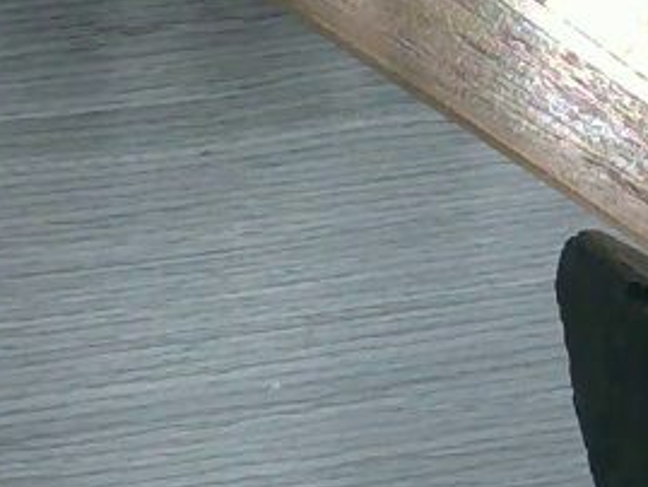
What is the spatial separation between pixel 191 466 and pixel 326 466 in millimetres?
30

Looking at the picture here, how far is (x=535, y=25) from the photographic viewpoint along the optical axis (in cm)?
16.8

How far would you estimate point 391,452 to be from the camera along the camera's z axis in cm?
23.8

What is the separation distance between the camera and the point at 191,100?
0.19 meters

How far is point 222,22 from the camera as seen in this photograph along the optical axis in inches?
7.28

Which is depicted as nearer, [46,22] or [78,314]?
[46,22]

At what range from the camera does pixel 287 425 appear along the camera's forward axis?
0.23 meters

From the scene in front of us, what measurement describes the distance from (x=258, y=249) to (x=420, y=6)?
0.215 feet

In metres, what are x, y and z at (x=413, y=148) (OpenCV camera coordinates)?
(0.017, -0.019, 0.204)

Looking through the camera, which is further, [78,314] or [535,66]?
[78,314]

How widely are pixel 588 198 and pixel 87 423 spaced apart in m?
0.11

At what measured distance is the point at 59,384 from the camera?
0.702ft

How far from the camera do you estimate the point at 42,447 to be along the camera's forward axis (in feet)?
0.72

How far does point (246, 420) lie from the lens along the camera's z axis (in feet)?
0.74

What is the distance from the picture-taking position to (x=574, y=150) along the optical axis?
18.0cm

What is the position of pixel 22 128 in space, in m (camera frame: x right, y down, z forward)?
(-0.055, -0.021, 0.187)

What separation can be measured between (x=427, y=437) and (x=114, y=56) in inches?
4.36

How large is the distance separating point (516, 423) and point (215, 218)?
0.09 meters

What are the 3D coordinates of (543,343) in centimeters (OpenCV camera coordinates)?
(4.7, 2.1, 23.2)

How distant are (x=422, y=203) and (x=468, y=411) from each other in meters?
0.05
